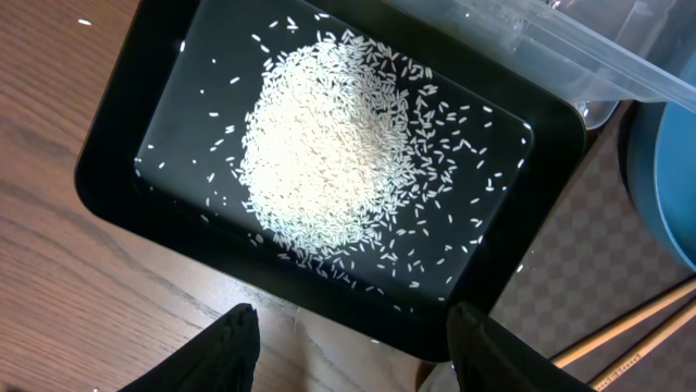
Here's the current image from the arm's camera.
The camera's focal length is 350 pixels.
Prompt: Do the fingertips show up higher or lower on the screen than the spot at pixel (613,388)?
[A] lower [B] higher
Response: [B] higher

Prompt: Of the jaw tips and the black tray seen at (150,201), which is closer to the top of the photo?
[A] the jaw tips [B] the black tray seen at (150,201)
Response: [B] the black tray seen at (150,201)

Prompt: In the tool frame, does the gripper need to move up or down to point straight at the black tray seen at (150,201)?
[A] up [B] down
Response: [B] down

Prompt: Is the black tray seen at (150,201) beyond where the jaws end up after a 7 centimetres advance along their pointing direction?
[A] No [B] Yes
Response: [B] Yes

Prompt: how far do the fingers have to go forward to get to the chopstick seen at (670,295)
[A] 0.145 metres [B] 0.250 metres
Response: [A] 0.145 metres

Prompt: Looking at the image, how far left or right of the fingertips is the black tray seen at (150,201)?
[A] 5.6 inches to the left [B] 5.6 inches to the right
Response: [A] 5.6 inches to the left

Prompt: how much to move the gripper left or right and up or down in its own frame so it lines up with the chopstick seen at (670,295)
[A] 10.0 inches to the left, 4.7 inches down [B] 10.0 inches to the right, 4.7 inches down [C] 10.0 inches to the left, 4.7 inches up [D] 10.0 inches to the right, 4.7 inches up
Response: [B] 10.0 inches to the right, 4.7 inches down

